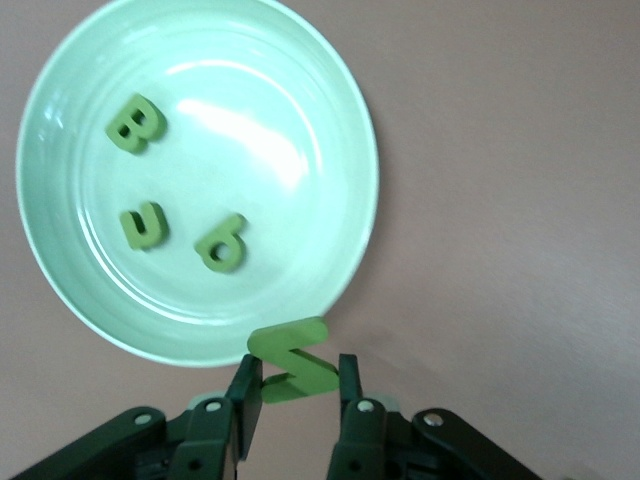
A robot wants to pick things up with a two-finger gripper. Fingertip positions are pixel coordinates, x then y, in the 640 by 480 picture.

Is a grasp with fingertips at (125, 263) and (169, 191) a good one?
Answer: No

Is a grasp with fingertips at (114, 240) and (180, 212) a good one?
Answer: Yes

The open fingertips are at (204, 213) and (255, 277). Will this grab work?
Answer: Yes

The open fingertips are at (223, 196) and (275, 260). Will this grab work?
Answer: No

